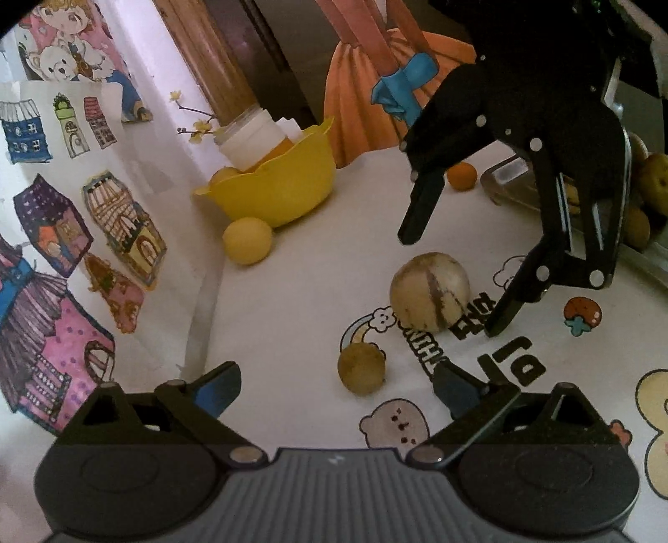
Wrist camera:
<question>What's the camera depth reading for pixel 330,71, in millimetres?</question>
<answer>The depth is 629 millimeters.</answer>
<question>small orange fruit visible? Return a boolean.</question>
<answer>true</answer>
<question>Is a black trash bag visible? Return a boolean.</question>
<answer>false</answer>
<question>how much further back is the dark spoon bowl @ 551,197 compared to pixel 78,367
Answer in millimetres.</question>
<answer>No dark spoon bowl in view, so I can't say.</answer>
